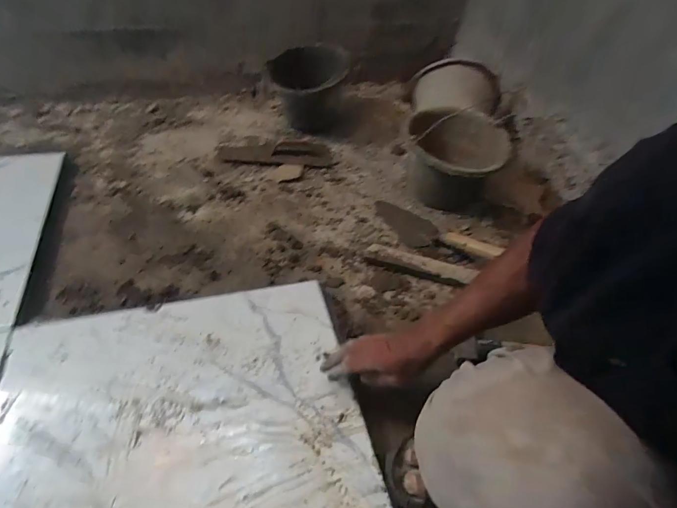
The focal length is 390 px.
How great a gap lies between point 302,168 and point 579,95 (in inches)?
26.66

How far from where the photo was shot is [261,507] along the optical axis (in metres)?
0.466

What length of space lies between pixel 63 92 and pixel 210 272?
86.9 cm

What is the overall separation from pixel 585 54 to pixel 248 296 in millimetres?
943

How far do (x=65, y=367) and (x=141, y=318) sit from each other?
12.2 cm

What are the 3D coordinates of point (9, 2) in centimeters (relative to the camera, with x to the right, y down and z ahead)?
(-81.0, -61.9, 89.0)

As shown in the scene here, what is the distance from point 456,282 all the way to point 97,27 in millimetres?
1077

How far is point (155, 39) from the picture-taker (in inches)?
42.18

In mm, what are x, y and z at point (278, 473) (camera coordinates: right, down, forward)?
(-79, 281, 493)

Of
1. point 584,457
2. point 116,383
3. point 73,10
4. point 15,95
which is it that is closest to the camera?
point 584,457

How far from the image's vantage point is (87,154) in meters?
0.925

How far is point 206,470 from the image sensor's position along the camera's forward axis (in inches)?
19.10

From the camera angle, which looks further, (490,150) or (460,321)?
(490,150)

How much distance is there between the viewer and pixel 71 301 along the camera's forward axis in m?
0.646

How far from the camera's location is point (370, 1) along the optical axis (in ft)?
3.098

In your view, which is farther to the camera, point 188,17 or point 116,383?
point 188,17

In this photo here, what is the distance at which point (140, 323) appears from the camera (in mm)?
600

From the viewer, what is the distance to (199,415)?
0.526 meters

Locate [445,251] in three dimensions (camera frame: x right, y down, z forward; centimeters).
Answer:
(22.2, -0.4, 84.7)

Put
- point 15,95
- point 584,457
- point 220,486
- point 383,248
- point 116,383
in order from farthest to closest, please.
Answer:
point 15,95, point 383,248, point 116,383, point 220,486, point 584,457

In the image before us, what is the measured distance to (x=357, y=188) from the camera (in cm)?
97.9

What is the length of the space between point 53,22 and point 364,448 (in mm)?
1228
